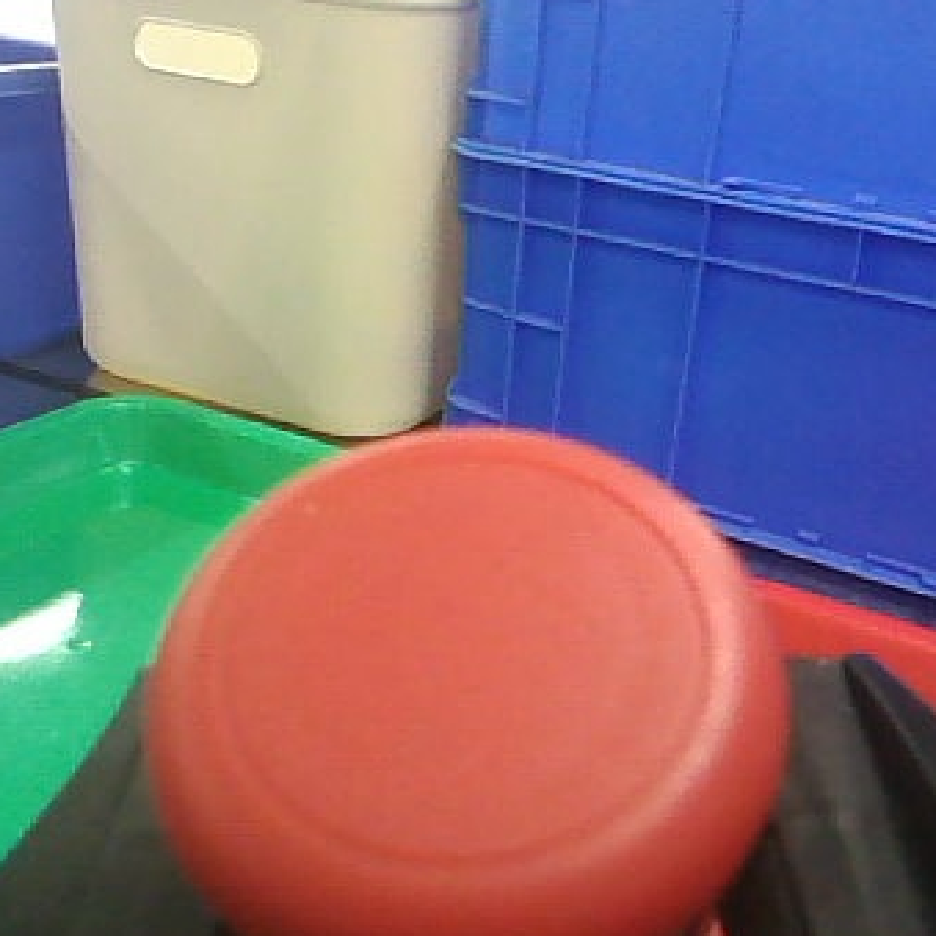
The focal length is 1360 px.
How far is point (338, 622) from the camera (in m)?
0.084
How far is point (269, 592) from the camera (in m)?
0.087
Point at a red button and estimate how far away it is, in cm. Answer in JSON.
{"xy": [468, 724], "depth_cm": 7.9}
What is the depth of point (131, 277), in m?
0.756
